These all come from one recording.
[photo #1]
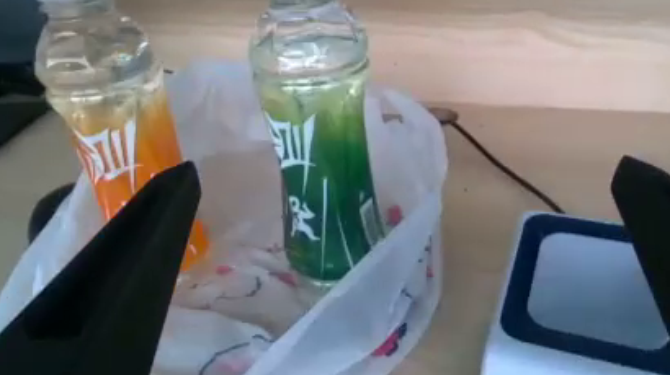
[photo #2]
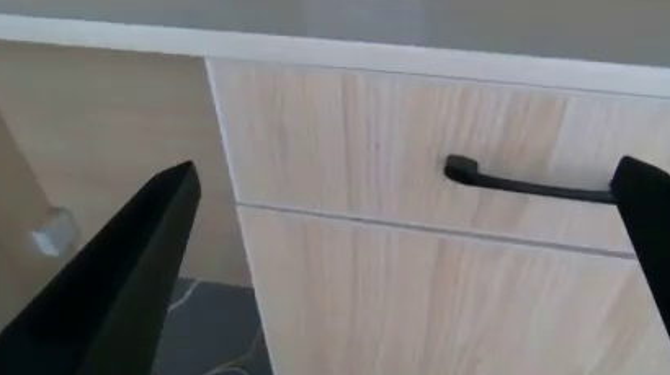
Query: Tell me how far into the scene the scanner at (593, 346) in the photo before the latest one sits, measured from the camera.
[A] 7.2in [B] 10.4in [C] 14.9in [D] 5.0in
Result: B
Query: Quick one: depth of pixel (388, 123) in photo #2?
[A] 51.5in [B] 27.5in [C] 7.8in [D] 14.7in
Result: D
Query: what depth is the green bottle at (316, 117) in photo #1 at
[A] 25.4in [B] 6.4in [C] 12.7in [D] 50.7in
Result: C
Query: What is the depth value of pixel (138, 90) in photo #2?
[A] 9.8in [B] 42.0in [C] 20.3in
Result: B
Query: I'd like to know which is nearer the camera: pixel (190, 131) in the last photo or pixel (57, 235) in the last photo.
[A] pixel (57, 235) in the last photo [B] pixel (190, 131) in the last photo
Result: B
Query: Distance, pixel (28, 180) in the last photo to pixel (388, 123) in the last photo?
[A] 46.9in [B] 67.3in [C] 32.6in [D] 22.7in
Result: A
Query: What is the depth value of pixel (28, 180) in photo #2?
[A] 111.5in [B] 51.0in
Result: B
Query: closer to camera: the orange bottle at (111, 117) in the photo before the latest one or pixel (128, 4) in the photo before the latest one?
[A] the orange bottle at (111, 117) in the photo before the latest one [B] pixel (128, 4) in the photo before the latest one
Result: A
